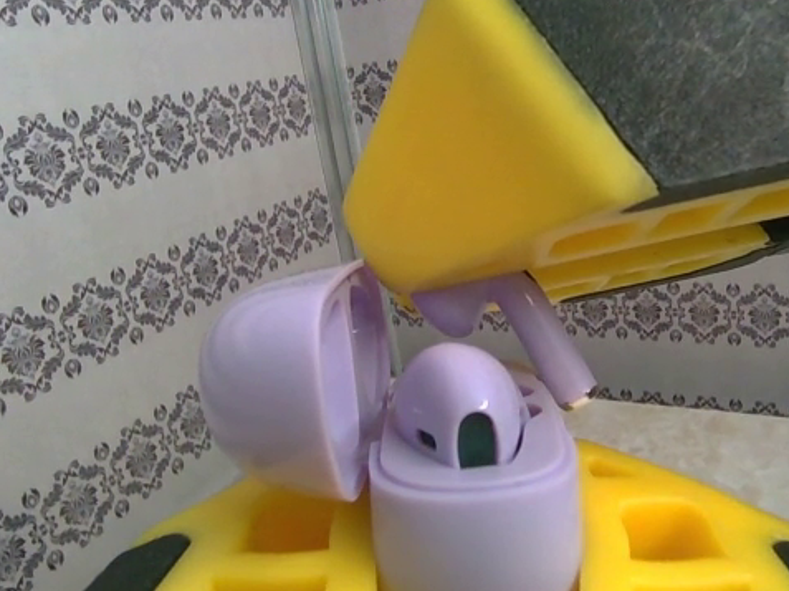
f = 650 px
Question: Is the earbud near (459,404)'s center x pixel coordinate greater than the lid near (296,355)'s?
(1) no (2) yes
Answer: 2

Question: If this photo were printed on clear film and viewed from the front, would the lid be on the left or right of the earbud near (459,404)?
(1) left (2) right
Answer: 1

